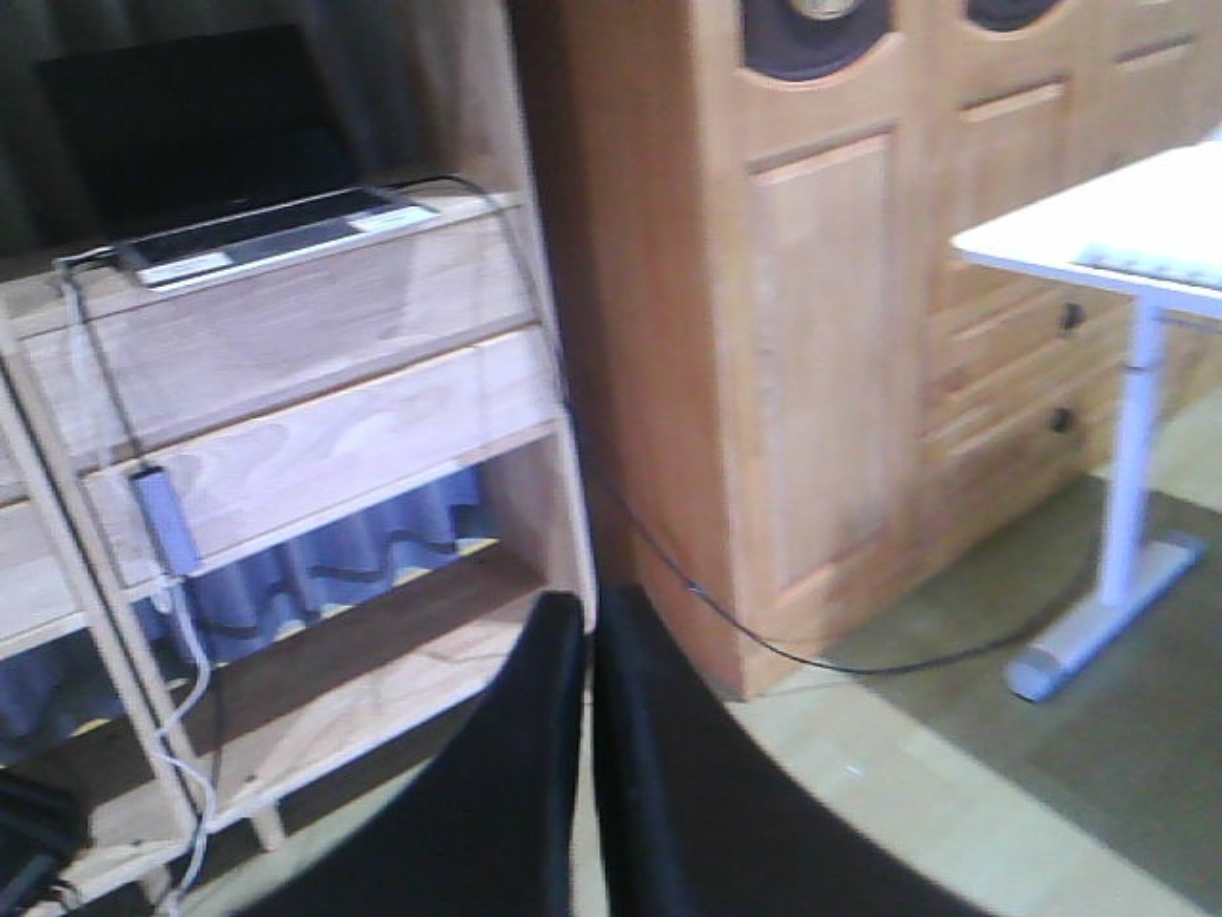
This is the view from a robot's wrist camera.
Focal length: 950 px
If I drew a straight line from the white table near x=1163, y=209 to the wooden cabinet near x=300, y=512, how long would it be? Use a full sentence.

Taking depth into account, the white table near x=1163, y=209 and the wooden cabinet near x=300, y=512 are 96.7 centimeters apart.

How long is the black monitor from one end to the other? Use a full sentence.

Measured along its longest side, the black monitor is about 29.3 centimeters.

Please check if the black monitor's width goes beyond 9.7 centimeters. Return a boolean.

true

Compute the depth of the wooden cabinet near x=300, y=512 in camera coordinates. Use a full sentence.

Along the camera's viewing axis, the wooden cabinet near x=300, y=512 is 98.6 centimeters out.

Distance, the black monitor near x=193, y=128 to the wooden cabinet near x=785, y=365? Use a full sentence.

The black monitor near x=193, y=128 and the wooden cabinet near x=785, y=365 are 74.0 centimeters apart.

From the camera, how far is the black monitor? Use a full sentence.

The distance between the camera and the black monitor comes out to 110.9 centimeters.

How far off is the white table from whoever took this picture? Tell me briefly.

The scene depth at the white table is 101.9 centimeters.

